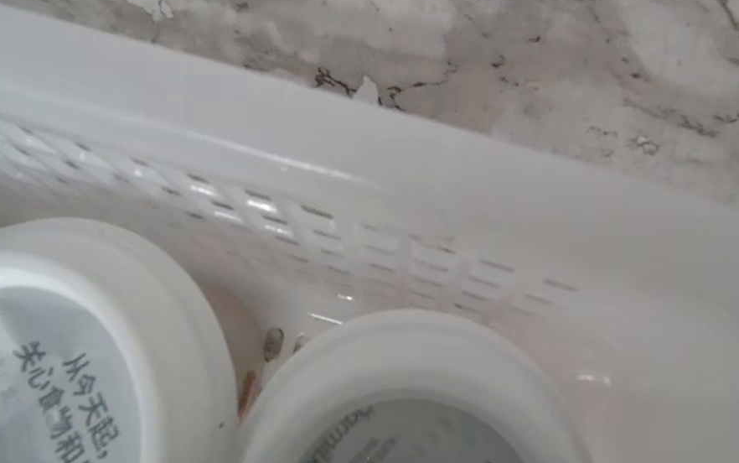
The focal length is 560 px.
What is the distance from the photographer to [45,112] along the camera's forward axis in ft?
0.274

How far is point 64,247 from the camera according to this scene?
0.344 feet

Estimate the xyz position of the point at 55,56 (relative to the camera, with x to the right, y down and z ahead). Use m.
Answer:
(-0.044, -0.023, 0.081)

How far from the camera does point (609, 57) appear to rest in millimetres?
179

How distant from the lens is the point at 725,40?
17.6 cm

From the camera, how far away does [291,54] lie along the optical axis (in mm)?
189

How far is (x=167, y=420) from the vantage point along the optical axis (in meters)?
0.096

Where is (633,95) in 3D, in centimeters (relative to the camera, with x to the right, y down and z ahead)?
(8.5, -4.1, 17.8)

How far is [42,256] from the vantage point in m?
0.102

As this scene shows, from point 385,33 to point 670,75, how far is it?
93 mm

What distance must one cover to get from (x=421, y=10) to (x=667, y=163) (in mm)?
92

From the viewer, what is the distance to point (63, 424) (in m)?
0.104

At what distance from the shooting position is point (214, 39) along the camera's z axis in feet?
0.628

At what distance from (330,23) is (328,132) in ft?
0.401

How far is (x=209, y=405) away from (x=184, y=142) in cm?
4.8

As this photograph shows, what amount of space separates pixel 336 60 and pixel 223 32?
4.0 cm

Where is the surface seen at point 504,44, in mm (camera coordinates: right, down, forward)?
(45, -57, 183)
